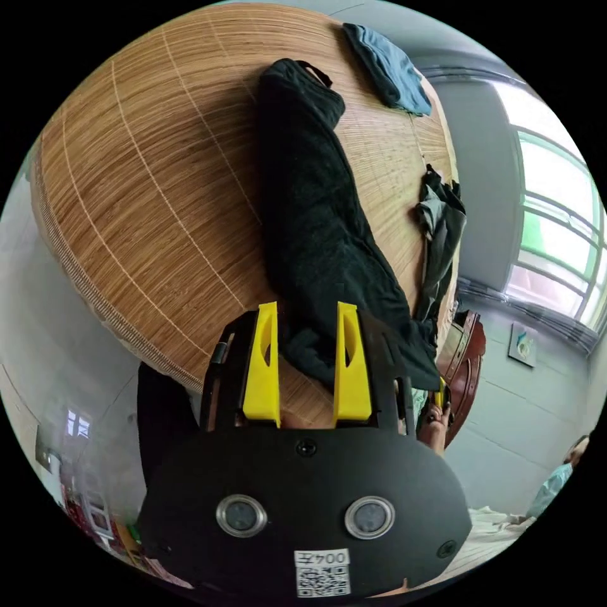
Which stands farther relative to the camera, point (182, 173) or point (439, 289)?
point (439, 289)

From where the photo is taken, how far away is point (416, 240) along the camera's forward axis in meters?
0.489

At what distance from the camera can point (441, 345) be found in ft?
5.195

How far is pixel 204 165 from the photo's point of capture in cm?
13.0

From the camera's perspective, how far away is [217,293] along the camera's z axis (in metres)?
0.187

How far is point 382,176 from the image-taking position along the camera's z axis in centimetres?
30.1

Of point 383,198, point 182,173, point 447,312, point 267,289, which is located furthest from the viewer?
point 447,312

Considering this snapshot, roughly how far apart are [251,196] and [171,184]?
0.090 metres

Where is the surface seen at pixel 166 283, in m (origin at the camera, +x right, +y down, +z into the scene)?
(-0.140, -0.025, 0.148)

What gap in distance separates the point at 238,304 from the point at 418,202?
0.588 m

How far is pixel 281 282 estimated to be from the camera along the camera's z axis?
21.1cm

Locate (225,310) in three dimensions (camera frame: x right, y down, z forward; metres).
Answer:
(-0.093, 0.002, 0.199)

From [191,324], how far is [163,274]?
6.4cm

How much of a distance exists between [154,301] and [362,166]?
1.261 ft

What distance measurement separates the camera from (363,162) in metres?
0.259

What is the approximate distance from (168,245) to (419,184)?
653mm

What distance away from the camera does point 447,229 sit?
1.612 ft

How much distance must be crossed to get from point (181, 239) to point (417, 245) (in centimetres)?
62.7

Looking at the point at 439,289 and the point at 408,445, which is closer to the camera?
the point at 408,445

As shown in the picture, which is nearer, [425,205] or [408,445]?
[408,445]

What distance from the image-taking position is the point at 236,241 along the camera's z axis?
0.600 ft

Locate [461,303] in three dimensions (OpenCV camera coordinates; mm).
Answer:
(2275, -67, 1983)

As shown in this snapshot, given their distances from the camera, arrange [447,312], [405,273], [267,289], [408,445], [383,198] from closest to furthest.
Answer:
1. [408,445]
2. [267,289]
3. [383,198]
4. [405,273]
5. [447,312]
